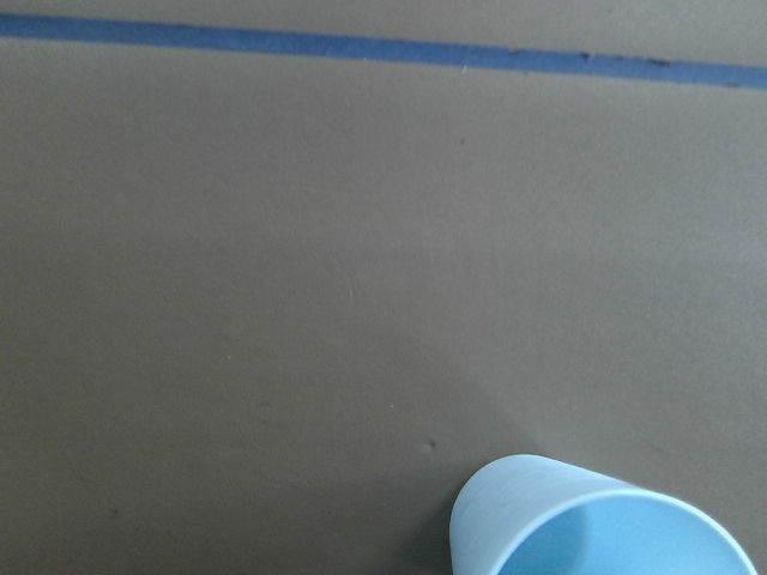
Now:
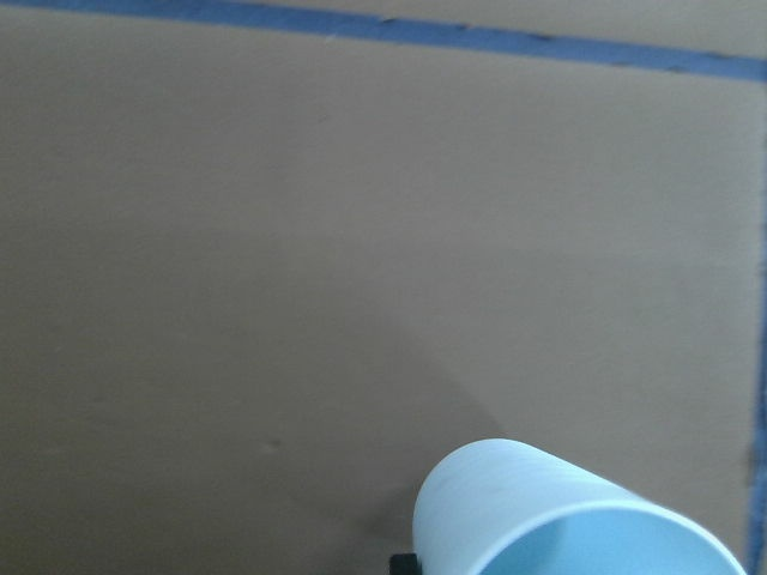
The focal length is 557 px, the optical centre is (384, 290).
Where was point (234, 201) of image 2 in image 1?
[383, 221]
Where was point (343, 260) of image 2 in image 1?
[484, 272]
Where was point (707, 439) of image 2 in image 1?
out of view
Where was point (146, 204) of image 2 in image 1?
[304, 225]
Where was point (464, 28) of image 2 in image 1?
[586, 56]
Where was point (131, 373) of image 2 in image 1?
[294, 381]
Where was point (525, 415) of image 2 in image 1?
[659, 415]
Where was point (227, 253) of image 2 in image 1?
[378, 268]
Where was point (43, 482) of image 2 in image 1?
[216, 486]
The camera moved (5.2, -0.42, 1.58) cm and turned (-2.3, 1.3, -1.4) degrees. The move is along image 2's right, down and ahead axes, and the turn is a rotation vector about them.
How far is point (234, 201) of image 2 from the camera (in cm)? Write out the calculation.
Match in image 1: (383, 221)
Lens distortion: small
Without the rotation = (383, 221) rotated by (2.3, -1.3, 1.4) degrees = (372, 198)
Disparity in x = 372 - 234 = 138 px
Pixels from centre = 372 - 384 = -12 px
Depth = (focal length · move right - pixels from centre · move ahead) / disparity = (557 · 5.2 - (-12) · 1.58) / 138 = (2896.4 - (-18.96)) / 138 = 2915.36 / 138 = 21.1 cm
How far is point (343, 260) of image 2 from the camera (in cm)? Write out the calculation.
Match in image 1: (484, 272)
Lens distortion: small
Without the rotation = (484, 272) rotated by (2.3, -1.3, 1.4) degrees = (472, 252)
Disparity in x = 472 - 343 = 129 px
Pixels from centre = 472 - 384 = 88 px
Depth = (focal length · move right - pixels from centre · move ahead) / disparity = (557 · 5.2 - 88 · 1.58) / 129 = (2896.4 - 139.04) / 129 = 2757.36 / 129 = 21.4 cm
